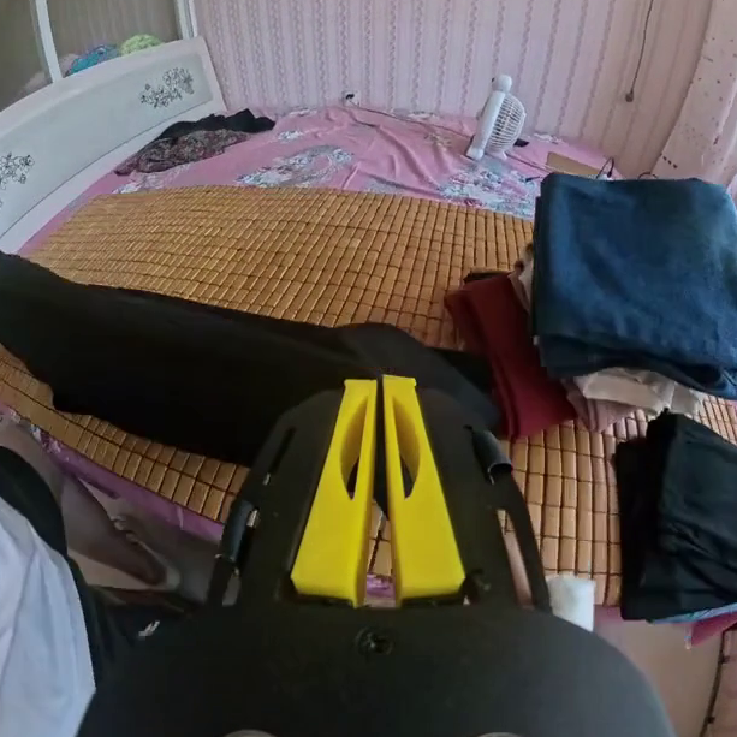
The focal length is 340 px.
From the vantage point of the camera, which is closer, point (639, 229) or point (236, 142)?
point (639, 229)

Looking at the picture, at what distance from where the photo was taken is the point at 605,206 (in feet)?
1.100

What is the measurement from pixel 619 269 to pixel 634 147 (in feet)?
6.625

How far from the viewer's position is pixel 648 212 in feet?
1.007

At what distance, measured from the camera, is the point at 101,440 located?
0.452 meters

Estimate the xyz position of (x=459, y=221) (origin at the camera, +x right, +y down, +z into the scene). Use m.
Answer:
(0.233, -0.379, 0.805)

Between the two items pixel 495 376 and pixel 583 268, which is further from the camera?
pixel 495 376

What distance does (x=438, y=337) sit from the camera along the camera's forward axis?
0.568m

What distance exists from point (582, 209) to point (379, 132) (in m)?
1.270

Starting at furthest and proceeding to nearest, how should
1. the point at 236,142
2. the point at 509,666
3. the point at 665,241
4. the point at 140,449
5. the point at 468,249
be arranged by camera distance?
the point at 236,142
the point at 468,249
the point at 140,449
the point at 665,241
the point at 509,666

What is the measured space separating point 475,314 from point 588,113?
1.920m

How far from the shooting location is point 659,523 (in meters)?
0.309

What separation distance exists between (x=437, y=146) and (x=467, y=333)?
3.561 ft

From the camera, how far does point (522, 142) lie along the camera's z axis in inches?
50.22

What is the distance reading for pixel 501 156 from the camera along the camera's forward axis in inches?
44.35

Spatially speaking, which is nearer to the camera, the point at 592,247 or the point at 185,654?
the point at 185,654

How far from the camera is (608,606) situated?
0.985 feet

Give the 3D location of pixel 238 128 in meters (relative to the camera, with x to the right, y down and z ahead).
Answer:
(-0.653, -1.194, 1.368)

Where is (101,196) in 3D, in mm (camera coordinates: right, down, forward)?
(-1150, -741, 1078)

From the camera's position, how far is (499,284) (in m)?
0.485

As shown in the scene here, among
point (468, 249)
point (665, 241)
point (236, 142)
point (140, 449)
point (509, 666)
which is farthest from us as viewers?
point (236, 142)

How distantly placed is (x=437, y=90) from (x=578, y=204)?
178.4cm

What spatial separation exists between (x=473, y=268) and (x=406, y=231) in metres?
0.197
